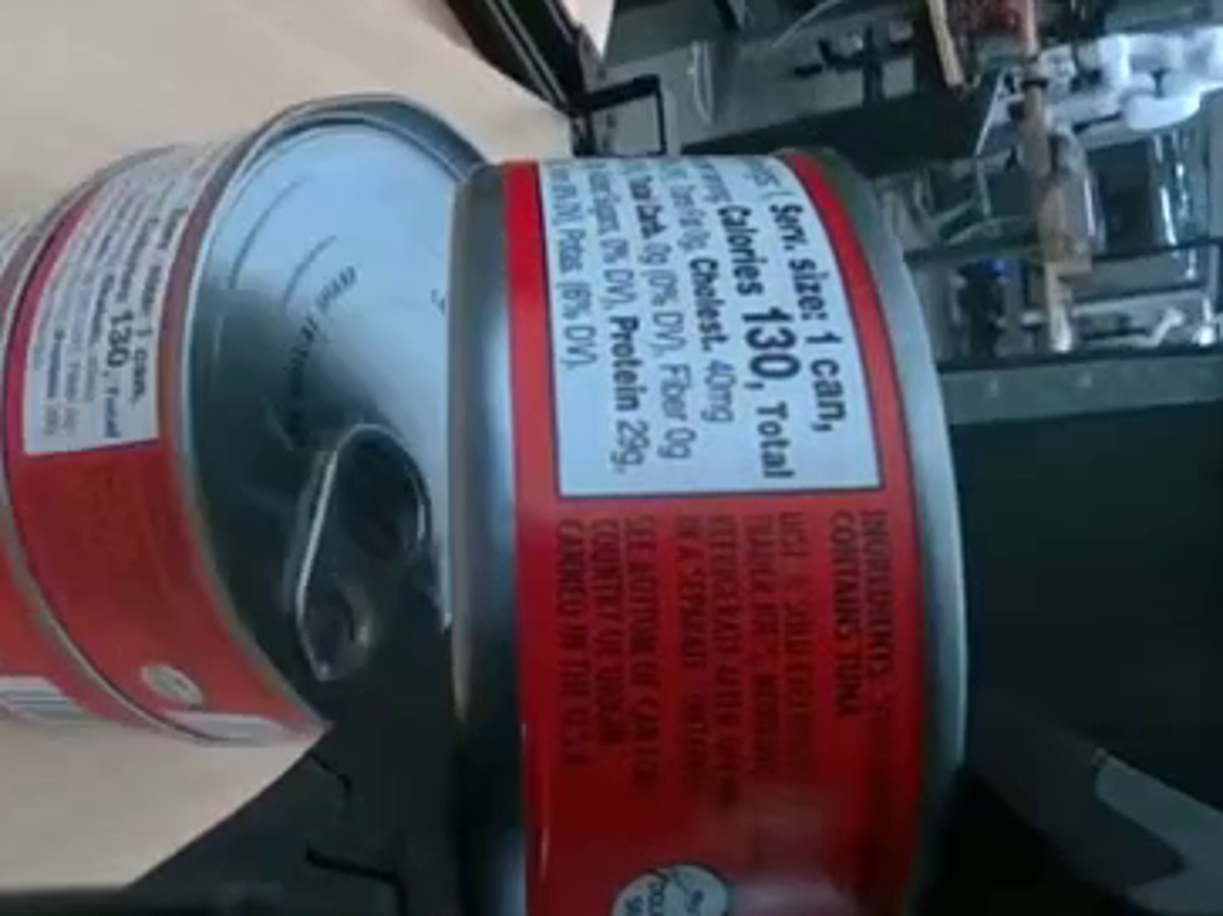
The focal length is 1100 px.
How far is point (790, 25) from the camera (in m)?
3.685
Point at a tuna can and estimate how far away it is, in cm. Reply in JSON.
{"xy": [705, 493], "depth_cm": 7.0}
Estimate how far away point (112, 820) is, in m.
0.169
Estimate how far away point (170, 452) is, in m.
0.118
